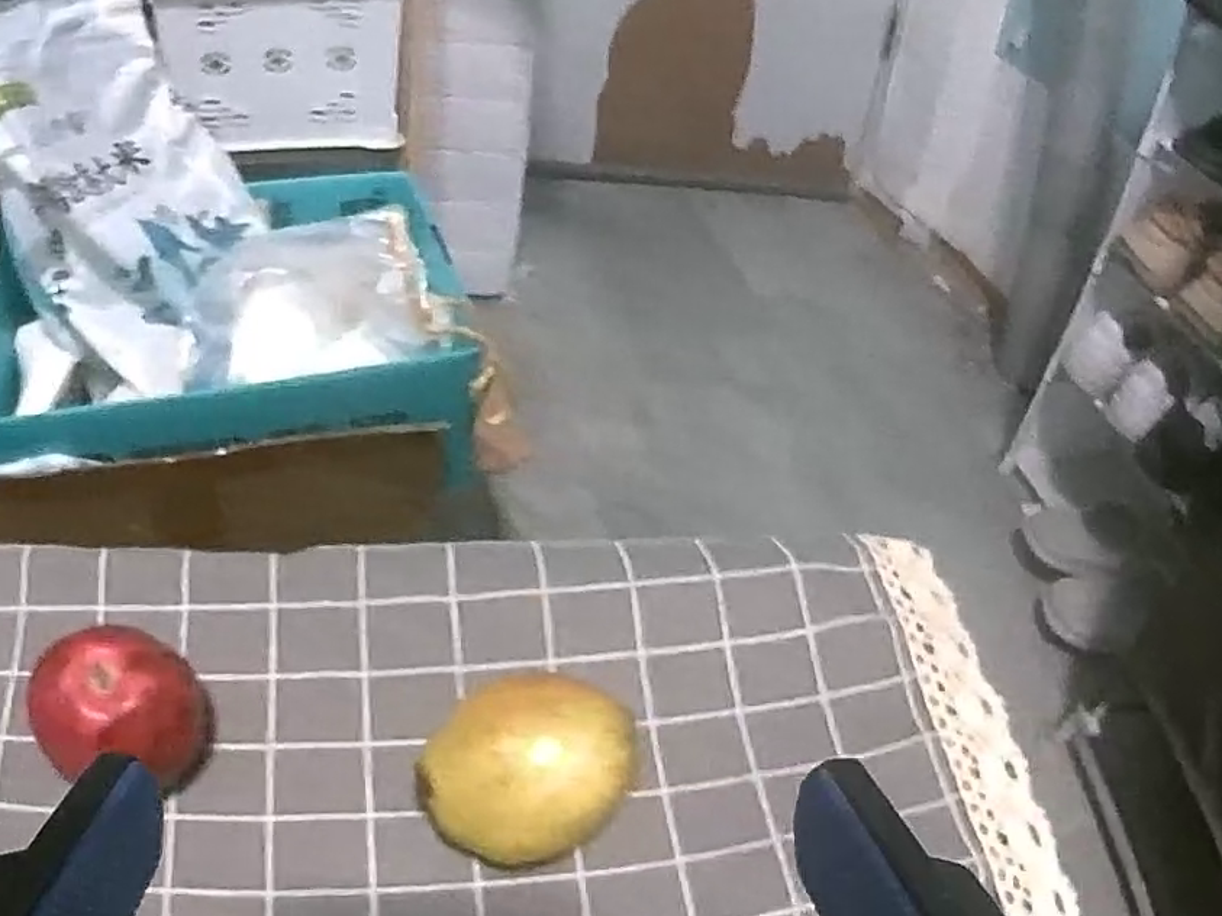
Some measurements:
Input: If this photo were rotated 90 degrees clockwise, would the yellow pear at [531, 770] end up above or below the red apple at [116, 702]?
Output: Below
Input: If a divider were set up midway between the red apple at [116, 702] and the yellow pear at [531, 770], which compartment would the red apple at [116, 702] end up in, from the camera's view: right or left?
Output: Left
